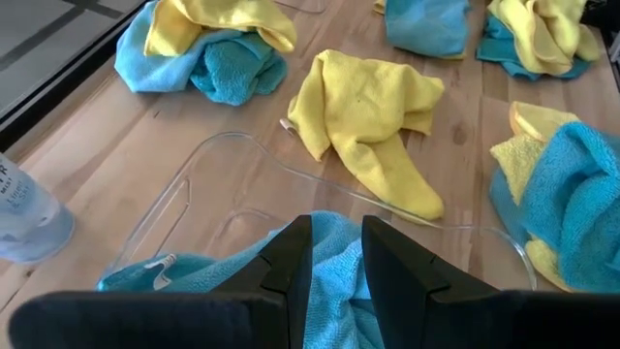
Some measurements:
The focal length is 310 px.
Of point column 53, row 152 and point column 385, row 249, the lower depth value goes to point column 385, row 249.
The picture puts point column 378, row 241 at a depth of 8.5 cm.
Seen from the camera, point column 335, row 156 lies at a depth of 37.6 cm.
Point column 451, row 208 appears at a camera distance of 35.7 cm.
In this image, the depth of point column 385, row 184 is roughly 34.1 cm.
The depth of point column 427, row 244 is 33.1 cm.
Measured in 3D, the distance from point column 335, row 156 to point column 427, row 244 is 14.2 cm.
